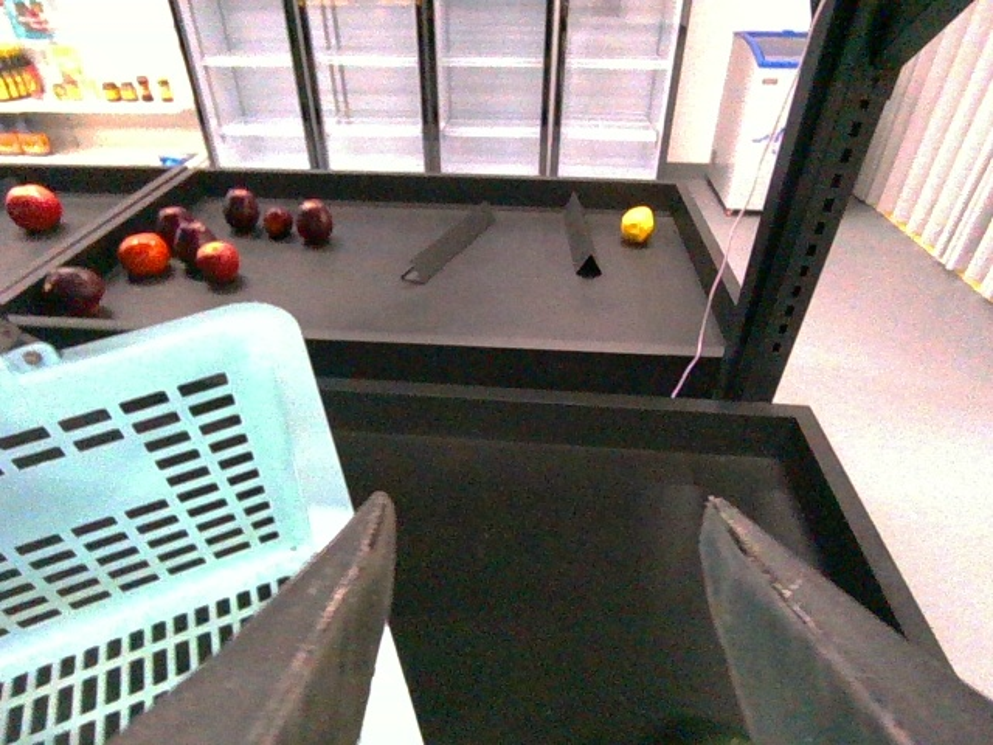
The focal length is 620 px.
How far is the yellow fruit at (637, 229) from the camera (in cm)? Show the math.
Physical span ≈ 9.5 cm
Edge pixels: (637, 205), (637, 246)
Span in pixels = 246 − 205 = 41 px
Distance = focal length × physical span / span in pixels = 620 × 9.5 / 41 = 143.7 cm
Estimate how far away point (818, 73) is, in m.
0.564
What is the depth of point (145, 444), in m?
0.345
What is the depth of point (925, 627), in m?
0.545
